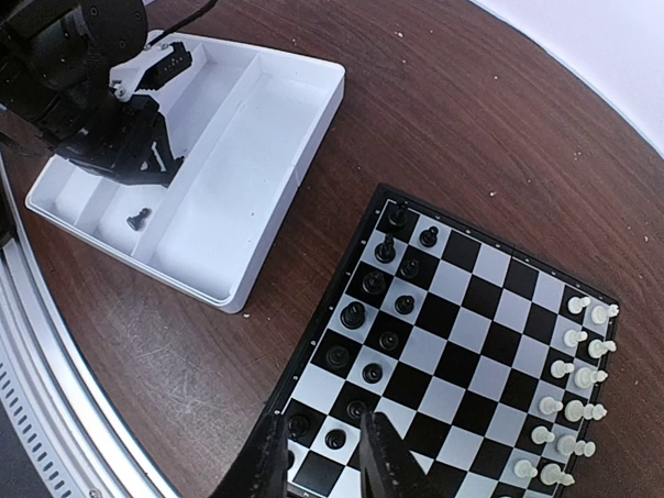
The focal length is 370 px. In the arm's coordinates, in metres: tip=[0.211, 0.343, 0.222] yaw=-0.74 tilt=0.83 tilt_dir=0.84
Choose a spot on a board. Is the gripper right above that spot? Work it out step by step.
Board: at (462, 379)
Where the gripper would land: (328, 404)
Error right in the image: about 0.109 m
Error up in the image: about 0.013 m
Image right, in the arm's axes = (cos(yaw), sin(yaw)) = (cos(-0.74), sin(-0.74)) = (0.738, -0.674)
Image up, in the arm's axes = (-sin(yaw), cos(yaw)) = (0.674, 0.738)
Move = error right * image right + error up * image up = 0.109 * (0.738, -0.674) + 0.013 * (0.674, 0.738) = (0.089, -0.064) m
New position = tip + move = (0.211, 0.343) + (0.089, -0.064) = (0.300, 0.279) m
Distance to move = sqrt(0.089^2 + (-0.064)^2) = 0.110 m
Lined up (within 0.02 m)? 0.110 >= 0.02, so no
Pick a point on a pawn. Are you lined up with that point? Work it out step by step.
Pawn: at (577, 305)
Where the gripper would land: (328, 404)
Error right in the image: about 0.234 m
Error up in the image: about 0.064 m
Image right, in the arm's axes = (cos(yaw), sin(yaw)) = (cos(-0.74), sin(-0.74)) = (0.738, -0.674)
Image up, in the arm's axes = (-sin(yaw), cos(yaw)) = (0.674, 0.738)
Move = error right * image right + error up * image up = 0.234 * (0.738, -0.674) + 0.064 * (0.674, 0.738) = (0.216, -0.110) m
New position = tip + move = (0.211, 0.343) + (0.216, -0.110) = (0.427, 0.233) m
Distance to move = sqrt(0.216^2 + (-0.110)^2) = 0.242 m
Lined up (within 0.02 m)? 0.242 >= 0.02, so no
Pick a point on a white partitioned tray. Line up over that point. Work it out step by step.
White partitioned tray: at (250, 112)
Where the gripper would land: (328, 404)
Error right in the image: about -0.079 m
Error up in the image: about 0.292 m
Image right, in the arm's axes = (cos(yaw), sin(yaw)) = (cos(-0.74), sin(-0.74)) = (0.738, -0.674)
Image up, in the arm's axes = (-sin(yaw), cos(yaw)) = (0.674, 0.738)
Move = error right * image right + error up * image up = -0.079 * (0.738, -0.674) + 0.292 * (0.674, 0.738) = (0.139, 0.269) m
New position = tip + move = (0.211, 0.343) + (0.139, 0.269) = (0.350, 0.612) m
Distance to move = sqrt(0.139^2 + 0.269^2) = 0.303 m
Lined up before the move (within 0.02 m)? 0.303 >= 0.02, so no
